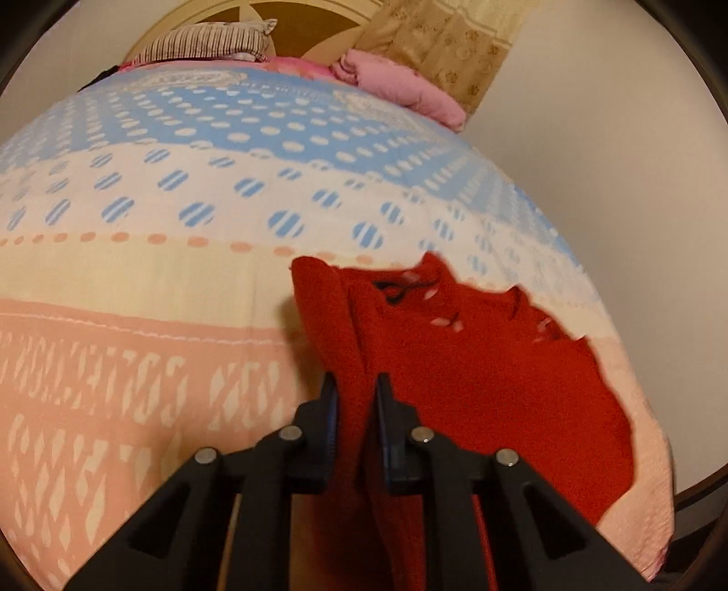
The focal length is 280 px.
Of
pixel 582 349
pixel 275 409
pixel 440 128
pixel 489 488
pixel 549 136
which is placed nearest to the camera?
pixel 489 488

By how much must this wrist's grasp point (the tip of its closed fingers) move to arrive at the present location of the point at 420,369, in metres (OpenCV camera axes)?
(0.038, 0.000, 0.027)

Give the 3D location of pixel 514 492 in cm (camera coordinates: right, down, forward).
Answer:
(4.0, 4.6, 5.1)

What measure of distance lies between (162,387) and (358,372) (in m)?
0.100

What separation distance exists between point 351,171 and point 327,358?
273mm

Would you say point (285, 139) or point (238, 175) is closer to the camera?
point (238, 175)

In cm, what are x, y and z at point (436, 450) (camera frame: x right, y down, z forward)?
(2.3, 4.0, 7.0)

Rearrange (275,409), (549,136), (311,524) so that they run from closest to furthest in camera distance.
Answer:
(311,524)
(275,409)
(549,136)

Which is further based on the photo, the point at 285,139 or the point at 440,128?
the point at 440,128

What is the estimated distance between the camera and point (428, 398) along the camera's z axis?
5.84 inches

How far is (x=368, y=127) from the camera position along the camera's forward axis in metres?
0.474

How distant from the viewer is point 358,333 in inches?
5.49

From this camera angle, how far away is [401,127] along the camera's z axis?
1.946 ft

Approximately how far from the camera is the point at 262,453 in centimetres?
6.7

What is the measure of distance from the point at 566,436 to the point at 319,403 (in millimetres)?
213

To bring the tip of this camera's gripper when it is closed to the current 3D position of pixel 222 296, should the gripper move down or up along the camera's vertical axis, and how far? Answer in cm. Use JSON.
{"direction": "up", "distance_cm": 4.4}

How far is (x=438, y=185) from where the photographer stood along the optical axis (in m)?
0.410

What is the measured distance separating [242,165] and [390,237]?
169mm

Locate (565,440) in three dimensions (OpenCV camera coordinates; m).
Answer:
(0.172, 0.106, 0.161)

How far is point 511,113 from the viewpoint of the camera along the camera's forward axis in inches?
50.81

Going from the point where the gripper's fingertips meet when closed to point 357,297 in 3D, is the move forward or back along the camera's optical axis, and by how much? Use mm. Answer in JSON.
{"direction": "forward", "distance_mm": 21}

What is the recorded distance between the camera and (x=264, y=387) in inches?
5.36

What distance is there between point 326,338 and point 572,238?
1653 mm

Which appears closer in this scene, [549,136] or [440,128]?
[440,128]

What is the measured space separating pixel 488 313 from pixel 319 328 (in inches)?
6.94

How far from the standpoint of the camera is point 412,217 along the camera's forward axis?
296 mm

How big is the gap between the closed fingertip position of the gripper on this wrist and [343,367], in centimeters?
1.7
